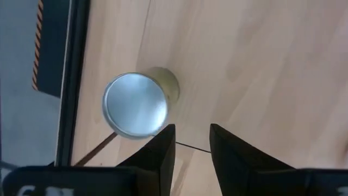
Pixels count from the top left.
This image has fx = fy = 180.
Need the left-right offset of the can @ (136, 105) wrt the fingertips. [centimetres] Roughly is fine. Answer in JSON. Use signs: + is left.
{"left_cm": 5}
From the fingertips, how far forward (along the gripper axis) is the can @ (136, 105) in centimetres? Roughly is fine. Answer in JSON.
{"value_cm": 6}
